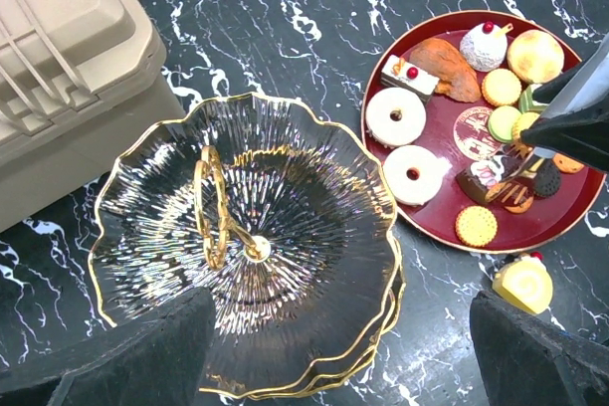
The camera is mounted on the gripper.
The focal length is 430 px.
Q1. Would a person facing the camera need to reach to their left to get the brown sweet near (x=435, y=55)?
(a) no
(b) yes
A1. b

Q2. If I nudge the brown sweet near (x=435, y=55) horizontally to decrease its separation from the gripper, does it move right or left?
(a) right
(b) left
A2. b

